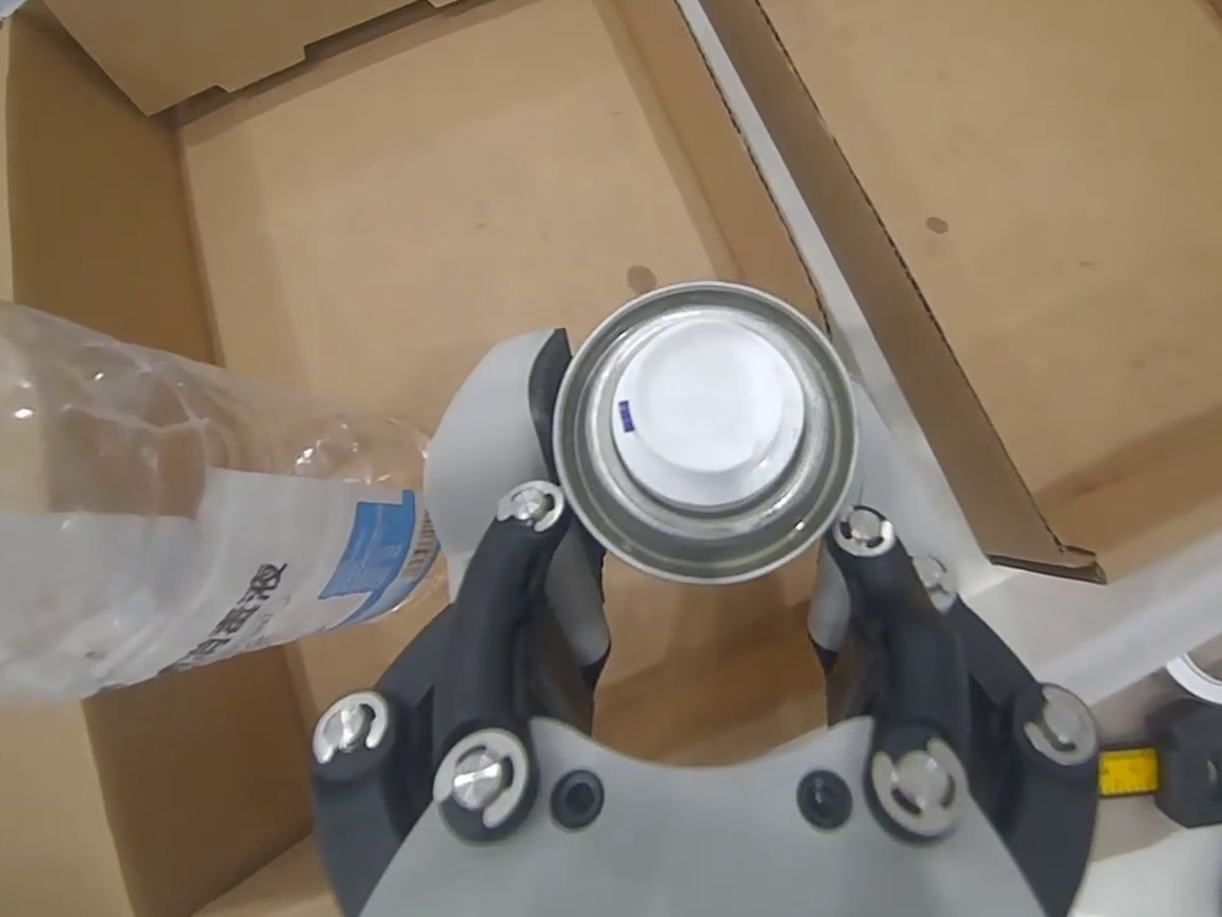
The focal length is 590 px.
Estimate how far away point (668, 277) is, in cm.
22.0
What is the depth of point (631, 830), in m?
0.057
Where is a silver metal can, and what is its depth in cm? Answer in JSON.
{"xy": [704, 417], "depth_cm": 9.3}
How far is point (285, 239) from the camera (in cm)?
23.1
